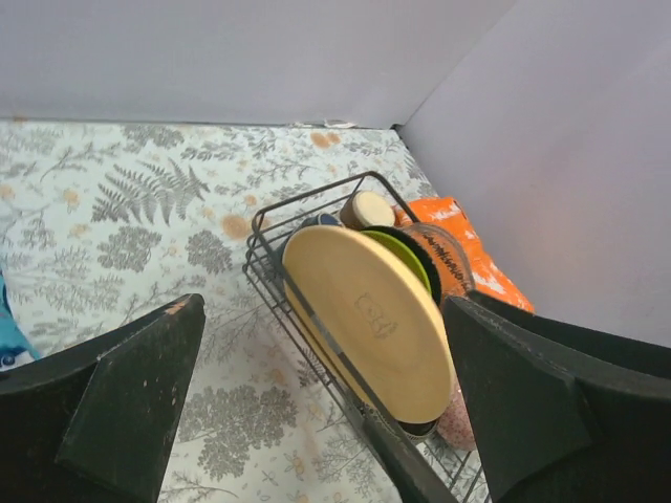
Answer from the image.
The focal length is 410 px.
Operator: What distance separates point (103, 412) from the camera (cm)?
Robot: That's 8.4 centimetres.
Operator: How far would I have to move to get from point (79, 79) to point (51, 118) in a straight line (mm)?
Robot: Roughly 64 millimetres.
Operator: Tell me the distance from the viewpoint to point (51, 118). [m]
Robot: About 0.499 metres from the camera.
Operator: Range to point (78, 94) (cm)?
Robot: That's 49.6 centimetres.
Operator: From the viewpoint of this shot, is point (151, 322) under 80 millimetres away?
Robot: no
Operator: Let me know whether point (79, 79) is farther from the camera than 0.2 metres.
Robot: yes
